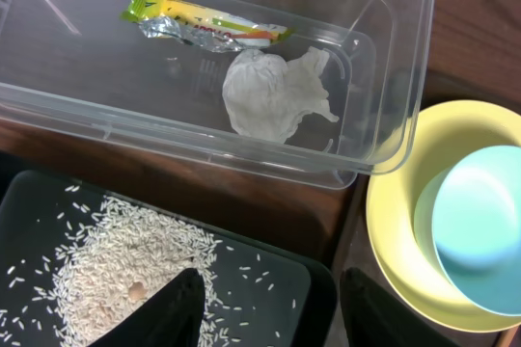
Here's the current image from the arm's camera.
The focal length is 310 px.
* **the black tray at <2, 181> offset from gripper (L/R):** Left by 204 millimetres.
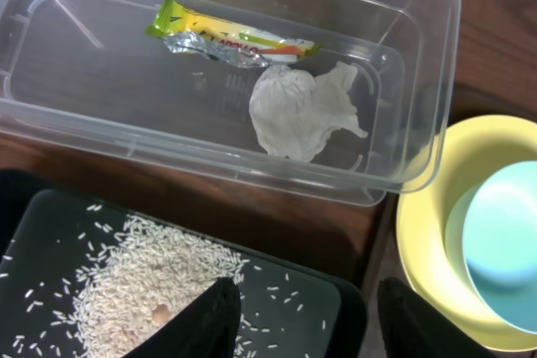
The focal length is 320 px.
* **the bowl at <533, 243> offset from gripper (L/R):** Right by 194 millimetres.
